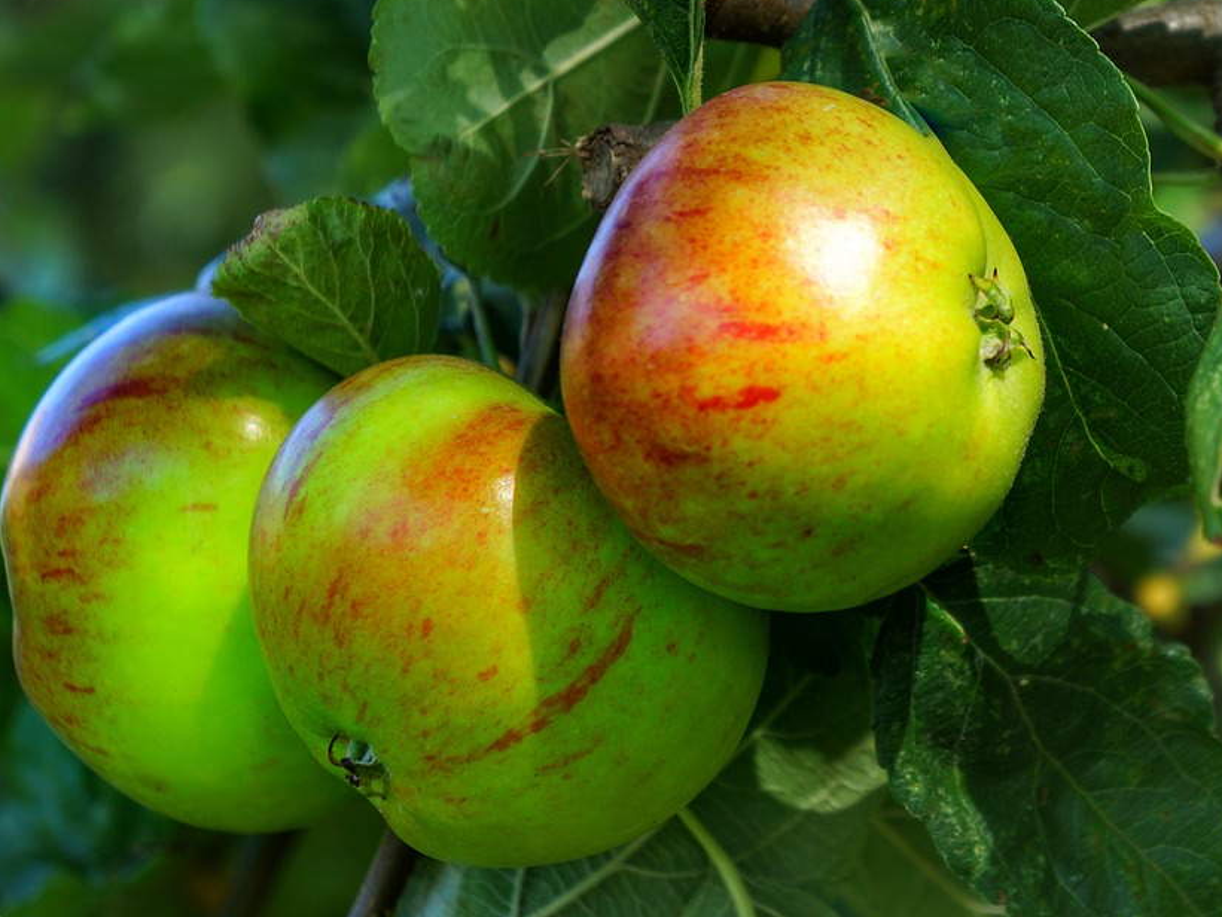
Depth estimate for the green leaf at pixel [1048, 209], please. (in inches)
Roughly 11.4 in.

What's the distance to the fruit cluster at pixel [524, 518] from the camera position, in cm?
Roughly 27.7 cm.

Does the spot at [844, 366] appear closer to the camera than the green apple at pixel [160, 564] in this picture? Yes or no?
Yes.

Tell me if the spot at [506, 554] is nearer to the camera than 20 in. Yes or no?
Yes.

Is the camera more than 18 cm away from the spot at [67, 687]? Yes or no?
Yes.

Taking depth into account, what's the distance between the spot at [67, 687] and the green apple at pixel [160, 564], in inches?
Roughly 0.9 in.

